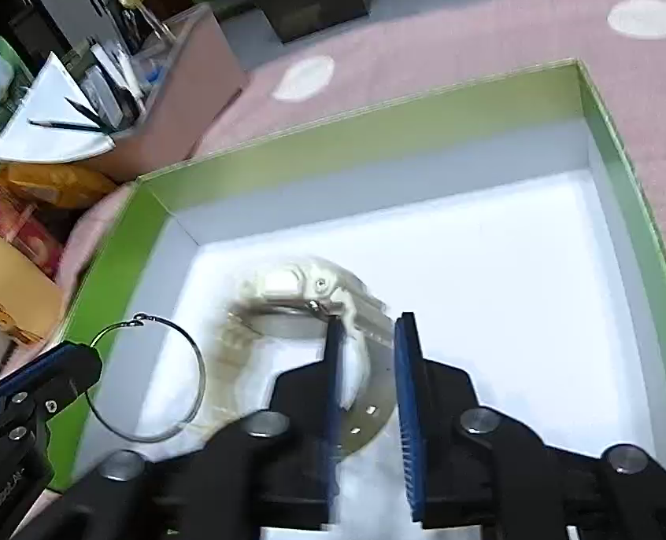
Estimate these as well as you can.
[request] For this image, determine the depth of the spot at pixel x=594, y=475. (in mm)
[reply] Around 68 millimetres.
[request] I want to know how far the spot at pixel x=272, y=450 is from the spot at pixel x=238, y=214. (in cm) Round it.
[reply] approx 25 centimetres
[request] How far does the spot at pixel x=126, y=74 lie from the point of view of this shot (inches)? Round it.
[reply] The camera is 16 inches from the spot at pixel x=126, y=74.
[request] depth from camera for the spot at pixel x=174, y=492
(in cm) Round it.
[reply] About 7 centimetres.
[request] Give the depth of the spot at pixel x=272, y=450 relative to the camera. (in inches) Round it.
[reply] It's 3 inches away.
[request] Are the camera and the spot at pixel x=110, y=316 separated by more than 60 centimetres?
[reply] no
